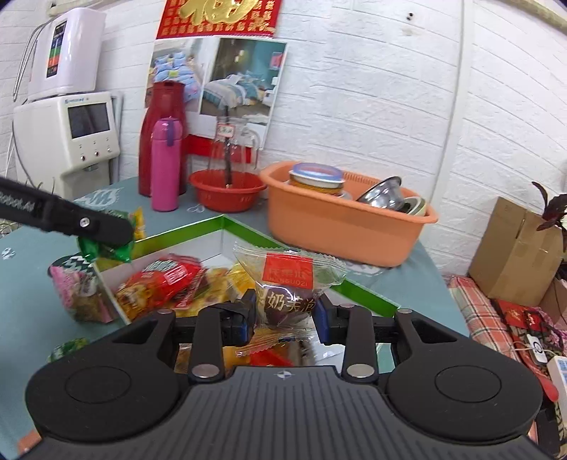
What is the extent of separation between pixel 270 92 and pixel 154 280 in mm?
507

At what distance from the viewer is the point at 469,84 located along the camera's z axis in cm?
46.7

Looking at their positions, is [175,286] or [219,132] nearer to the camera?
[175,286]

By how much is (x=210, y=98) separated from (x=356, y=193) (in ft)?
1.433

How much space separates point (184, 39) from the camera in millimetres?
538

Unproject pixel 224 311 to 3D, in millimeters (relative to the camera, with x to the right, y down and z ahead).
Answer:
(-22, 29, 92)

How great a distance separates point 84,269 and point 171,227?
7.74 inches

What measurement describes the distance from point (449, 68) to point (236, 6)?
560mm

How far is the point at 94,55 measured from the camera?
0.503 metres

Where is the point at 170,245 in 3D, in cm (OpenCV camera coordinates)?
(-15.2, 1.9, 32.3)

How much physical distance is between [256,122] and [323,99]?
6.71 inches

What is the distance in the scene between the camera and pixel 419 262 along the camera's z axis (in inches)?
19.37

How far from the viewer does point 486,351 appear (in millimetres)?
52

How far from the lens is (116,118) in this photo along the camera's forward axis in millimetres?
660

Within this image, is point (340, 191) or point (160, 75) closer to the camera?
point (340, 191)

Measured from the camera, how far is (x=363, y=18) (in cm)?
46.5

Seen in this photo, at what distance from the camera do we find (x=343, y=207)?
0.393m

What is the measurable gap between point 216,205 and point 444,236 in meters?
0.600

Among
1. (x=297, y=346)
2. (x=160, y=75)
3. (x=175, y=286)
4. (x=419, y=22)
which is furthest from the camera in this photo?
(x=160, y=75)

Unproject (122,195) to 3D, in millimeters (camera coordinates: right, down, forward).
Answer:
(-415, -91, 576)

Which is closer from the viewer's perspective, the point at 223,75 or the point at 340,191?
the point at 340,191

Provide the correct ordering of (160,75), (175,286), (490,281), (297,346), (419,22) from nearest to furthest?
(297,346) < (175,286) < (419,22) < (490,281) < (160,75)

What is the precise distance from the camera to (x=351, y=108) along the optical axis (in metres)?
0.568
